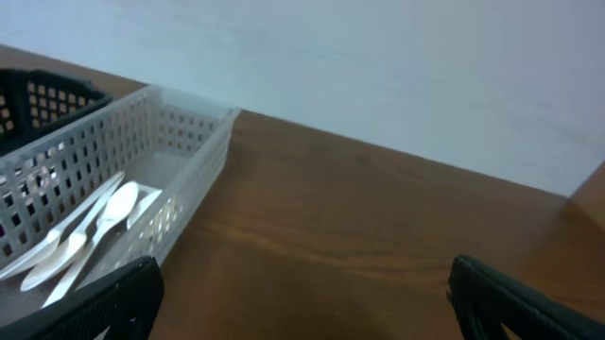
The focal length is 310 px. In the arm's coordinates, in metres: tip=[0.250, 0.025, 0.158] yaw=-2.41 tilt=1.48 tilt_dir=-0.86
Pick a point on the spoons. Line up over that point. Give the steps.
Spoons: pixel (119, 204)
Where the gripper would land: below the image
Offset right in the image ≈ -0.158 m
Offset up in the image ≈ 0.185 m
Image right, in the arm's axes = (cos(yaw), sin(yaw)) = (cos(-2.41), sin(-2.41)) = (-0.744, -0.668)
Image up, in the arm's axes = (-sin(yaw), cos(yaw)) = (0.668, -0.744)
Move = offset right · image right + offset up · image up = -0.158 · (-0.744, -0.668) + 0.185 · (0.668, -0.744) = (0.241, -0.032) m
Target = tip + move = (0.250, 0.025) + (0.241, -0.032) = (0.491, -0.007) m
Distance to move = √(0.241² + (-0.032)²) = 0.243 m
Lined up before moving (within 0.02 m)? 0.243 ≥ 0.02, so no
